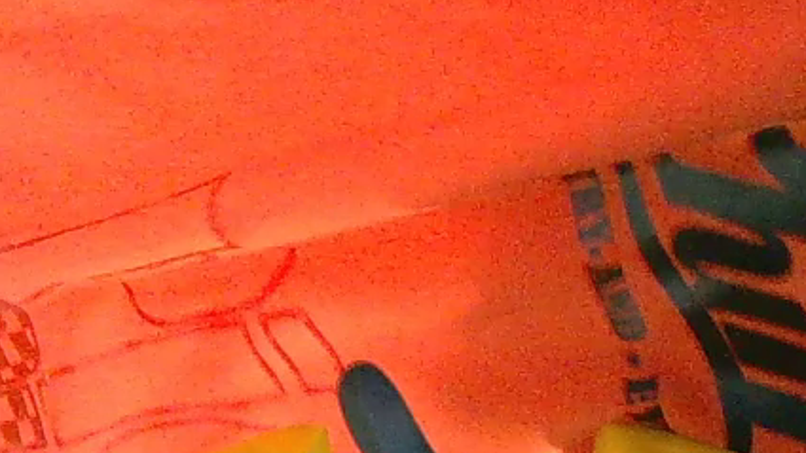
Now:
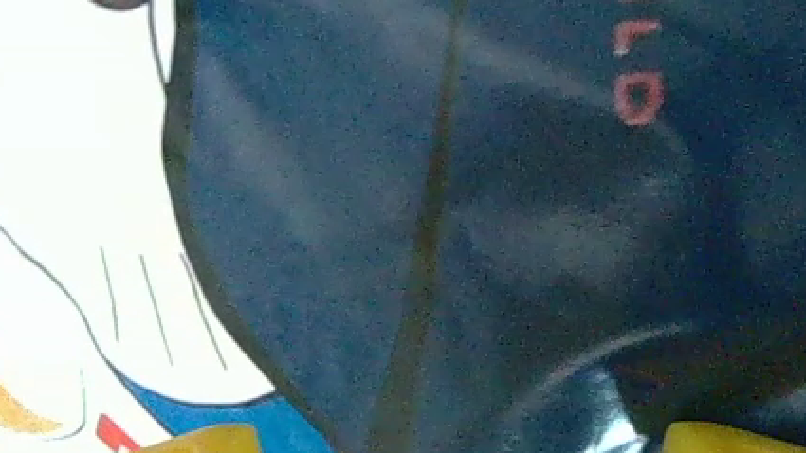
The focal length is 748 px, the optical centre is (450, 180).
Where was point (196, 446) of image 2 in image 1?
on the gripper
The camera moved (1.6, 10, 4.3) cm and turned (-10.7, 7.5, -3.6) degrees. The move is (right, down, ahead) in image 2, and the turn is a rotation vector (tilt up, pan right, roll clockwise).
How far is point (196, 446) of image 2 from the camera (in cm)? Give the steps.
Match in image 1: it moves with the camera, so can't triangulate
Depth ~ 8.2 cm
